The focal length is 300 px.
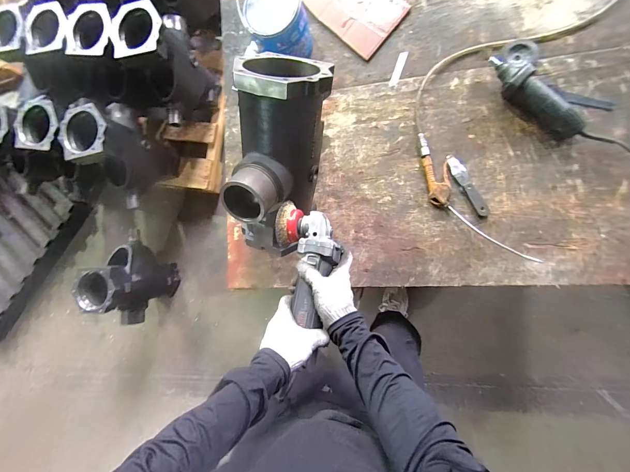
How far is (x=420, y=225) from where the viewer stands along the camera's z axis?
83.7cm

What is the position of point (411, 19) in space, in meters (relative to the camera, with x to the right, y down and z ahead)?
(0.274, -0.616, 0.866)

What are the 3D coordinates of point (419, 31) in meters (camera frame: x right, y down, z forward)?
(0.292, -0.579, 0.860)

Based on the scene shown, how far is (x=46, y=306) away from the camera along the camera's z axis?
1681mm

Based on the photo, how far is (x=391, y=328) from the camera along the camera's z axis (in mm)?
836

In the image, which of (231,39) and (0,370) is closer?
(231,39)

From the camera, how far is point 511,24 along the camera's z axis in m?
0.827

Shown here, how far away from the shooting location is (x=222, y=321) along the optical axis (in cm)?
153.9

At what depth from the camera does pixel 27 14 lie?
1.042 m

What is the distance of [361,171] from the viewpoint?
2.871ft

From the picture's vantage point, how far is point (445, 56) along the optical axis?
2.771 ft

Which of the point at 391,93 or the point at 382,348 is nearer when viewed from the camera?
the point at 382,348

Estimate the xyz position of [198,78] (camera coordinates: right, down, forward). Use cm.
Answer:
(-48.0, -64.8, 121.9)

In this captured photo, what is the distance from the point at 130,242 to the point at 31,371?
122.5 cm

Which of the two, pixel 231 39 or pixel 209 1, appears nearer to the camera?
pixel 231 39

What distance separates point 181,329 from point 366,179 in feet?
4.137

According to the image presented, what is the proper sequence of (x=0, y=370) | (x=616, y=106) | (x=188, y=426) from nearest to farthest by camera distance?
(x=188, y=426) < (x=616, y=106) < (x=0, y=370)

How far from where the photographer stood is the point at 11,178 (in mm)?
1548

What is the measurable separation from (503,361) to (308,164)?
129.1cm

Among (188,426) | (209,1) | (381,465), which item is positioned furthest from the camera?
(209,1)

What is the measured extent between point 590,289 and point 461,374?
607 mm

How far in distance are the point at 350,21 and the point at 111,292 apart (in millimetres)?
1246

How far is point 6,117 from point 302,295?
4.555ft
